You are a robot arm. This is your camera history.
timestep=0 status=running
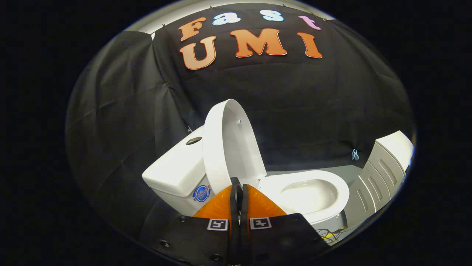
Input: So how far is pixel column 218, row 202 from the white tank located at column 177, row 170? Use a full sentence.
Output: The white tank located at column 177, row 170 lies at a distance from pixel column 218, row 202 of about 0.130 m.
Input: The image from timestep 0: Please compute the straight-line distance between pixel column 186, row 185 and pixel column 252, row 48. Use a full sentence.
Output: Pixel column 252, row 48 lies at a distance from pixel column 186, row 185 of about 1.036 m.
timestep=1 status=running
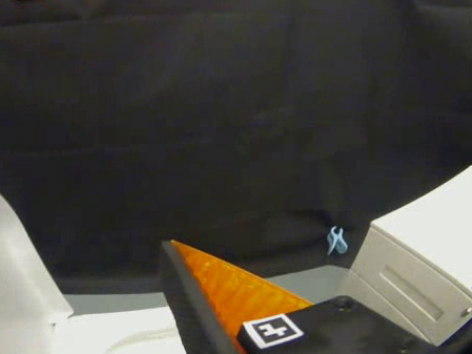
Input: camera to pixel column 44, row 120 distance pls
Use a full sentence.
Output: The photo places pixel column 44, row 120 at a depth of 0.861 m.
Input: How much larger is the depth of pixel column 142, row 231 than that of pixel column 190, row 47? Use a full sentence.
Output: The additional distance from the camera to pixel column 142, row 231, beyond pixel column 190, row 47, is 0.252 m.
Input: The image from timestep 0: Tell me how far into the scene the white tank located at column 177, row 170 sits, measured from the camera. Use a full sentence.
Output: The white tank located at column 177, row 170 appears at a camera distance of 0.190 m.
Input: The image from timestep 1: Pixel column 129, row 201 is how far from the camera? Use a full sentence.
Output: The camera sees pixel column 129, row 201 at a depth of 1.106 m.
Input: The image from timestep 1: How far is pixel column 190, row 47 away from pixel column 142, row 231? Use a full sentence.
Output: Between pixel column 190, row 47 and pixel column 142, row 231, the distance is 0.729 m.
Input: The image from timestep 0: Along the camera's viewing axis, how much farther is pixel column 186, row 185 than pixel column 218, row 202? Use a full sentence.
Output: The difference in camera distance, pixel column 186, row 185 minus pixel column 218, row 202, is 0.072 m.
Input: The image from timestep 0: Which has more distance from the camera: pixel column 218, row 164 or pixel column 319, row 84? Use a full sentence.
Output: Comparing how far pixel column 319, row 84 and pixel column 218, row 164 are from the camera, the farther is pixel column 319, row 84.
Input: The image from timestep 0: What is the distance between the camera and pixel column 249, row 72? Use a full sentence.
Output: Pixel column 249, row 72 has a depth from the camera of 0.797 m.
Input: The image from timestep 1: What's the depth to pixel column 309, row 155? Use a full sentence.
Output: The distance from the camera to pixel column 309, row 155 is 1.293 m.
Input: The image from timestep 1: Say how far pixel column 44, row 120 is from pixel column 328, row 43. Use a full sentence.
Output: The real-world distance between pixel column 44, row 120 and pixel column 328, row 43 is approximately 1.029 m.
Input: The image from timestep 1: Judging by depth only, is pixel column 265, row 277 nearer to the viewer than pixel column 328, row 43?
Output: No.
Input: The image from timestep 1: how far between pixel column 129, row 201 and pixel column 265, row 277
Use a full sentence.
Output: The real-world distance between pixel column 129, row 201 and pixel column 265, row 277 is approximately 0.810 m.
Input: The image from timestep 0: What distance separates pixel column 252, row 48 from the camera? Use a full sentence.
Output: The distance between the camera and pixel column 252, row 48 comes out to 0.682 m.
